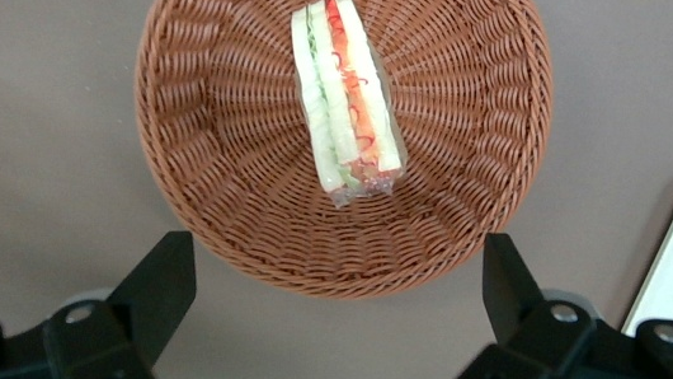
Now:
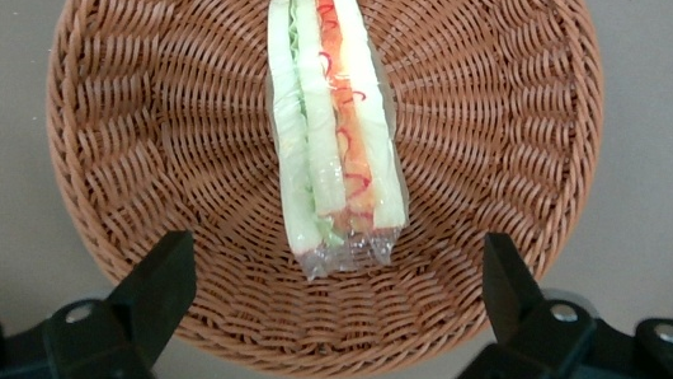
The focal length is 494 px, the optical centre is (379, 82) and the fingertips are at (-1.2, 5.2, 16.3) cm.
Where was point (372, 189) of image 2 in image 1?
[376, 144]
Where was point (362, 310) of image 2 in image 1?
[382, 248]
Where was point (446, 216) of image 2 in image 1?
[442, 172]
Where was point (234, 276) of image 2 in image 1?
[282, 229]
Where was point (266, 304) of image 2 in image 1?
[307, 248]
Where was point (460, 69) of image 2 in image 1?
[442, 55]
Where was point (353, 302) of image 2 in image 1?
[375, 242]
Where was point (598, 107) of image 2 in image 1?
[548, 76]
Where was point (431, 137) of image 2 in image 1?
[424, 110]
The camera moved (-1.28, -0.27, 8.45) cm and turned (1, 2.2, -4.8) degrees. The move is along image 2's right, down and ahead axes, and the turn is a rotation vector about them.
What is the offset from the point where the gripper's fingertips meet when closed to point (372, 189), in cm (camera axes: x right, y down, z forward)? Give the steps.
In image 1: (376, 144)
Lens distortion: small
Corrected for the turn = (376, 144) rotated by (-1, -2.2, 4.8) degrees = (351, 152)
Parallax in y = 152 - 189 = -37 px
Pixels from centre = 152 - 82 = 70 px
Depth = (focal length * move down - pixels from centre * move ahead) / parallax = (494 * (-0.27) - 70 * 8.45) / (-37) = (-133.38 - 591.5) / (-37) = -724.88 / (-37) = 19.6 cm
Right of the camera = (x - centre x) * depth / focal length = (372 - 379) * 19.6 / 494 = -0.3 cm
Down from the camera = (y - centre y) * depth / focal length = (189 - 82) * 19.6 / 494 = 4.2 cm
From the fingertips = (right, down, depth) - fingertips = (-0.3, 4.2, 19.6) - (-1.2, 5.2, 16.3) = (0.9, -1.0, 3.3) cm
Would closing now pinch that exact spot? no
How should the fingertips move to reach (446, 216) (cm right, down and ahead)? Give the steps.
In image 1: (442, 172)
Lens distortion: small
Corrected for the turn = (442, 172) rotated by (-1, -2.2, 4.8) degrees = (415, 185)
Parallax in x = 415 - 446 = -31 px
Pixels from centre = 415 - 379 = 36 px
Depth = (focal length * move right - pixels from centre * move ahead) / parallax = (494 * (-1.28) - 36 * 8.45) / (-31) = (-632.32 - 304.2) / (-31) = -936.52 / (-31) = 30.2 cm
Right of the camera = (x - centre x) * depth / focal length = (446 - 379) * 30.2 / 494 = 4.1 cm
Down from the camera = (y - centre y) * depth / focal length = (216 - 82) * 30.2 / 494 = 8.2 cm
From the fingertips = (right, down, depth) - fingertips = (4.1, 8.2, 30.2) - (-1.2, 5.2, 16.3) = (5.3, 3.0, 13.9) cm
Would closing now pinch that exact spot? no
